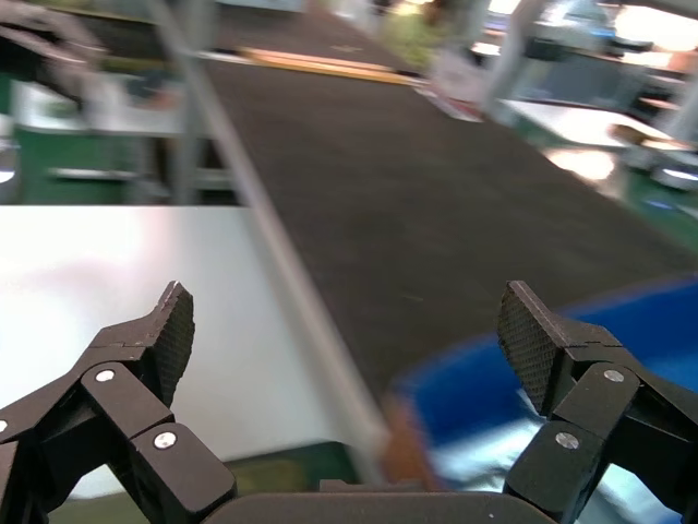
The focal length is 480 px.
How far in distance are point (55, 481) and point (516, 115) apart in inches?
133.70

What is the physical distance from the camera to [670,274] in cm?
69.9

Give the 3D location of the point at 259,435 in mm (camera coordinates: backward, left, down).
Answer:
(-584, 113, 216)

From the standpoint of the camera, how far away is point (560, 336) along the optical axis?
12.1cm

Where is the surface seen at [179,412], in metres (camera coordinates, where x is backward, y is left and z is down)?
(-0.584, 0.215, 0.190)

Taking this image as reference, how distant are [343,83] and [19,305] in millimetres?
784

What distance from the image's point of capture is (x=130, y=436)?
0.261 ft

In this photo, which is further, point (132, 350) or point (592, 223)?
point (592, 223)

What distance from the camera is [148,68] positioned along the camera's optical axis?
1.44 meters

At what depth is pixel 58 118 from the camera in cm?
118.3

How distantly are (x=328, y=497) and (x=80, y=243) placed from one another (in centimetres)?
85.1

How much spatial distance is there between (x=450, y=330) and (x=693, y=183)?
409.2 centimetres

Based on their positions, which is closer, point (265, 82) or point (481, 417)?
point (481, 417)

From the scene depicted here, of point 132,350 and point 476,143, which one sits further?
point 476,143

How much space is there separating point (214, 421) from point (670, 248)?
0.72m

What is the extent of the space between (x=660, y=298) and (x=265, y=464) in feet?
1.36

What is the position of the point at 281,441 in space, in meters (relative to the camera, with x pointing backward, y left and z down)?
(-0.584, 0.084, 0.223)

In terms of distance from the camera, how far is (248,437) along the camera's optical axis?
1.899 feet

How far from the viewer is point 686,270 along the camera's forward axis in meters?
0.72

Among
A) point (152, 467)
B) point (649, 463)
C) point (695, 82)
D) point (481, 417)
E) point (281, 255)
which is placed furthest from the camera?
point (695, 82)

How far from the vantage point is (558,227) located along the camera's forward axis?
734 millimetres

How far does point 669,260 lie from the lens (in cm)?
73.6

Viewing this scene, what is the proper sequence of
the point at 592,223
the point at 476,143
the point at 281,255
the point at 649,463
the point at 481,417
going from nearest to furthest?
the point at 649,463 → the point at 481,417 → the point at 281,255 → the point at 592,223 → the point at 476,143
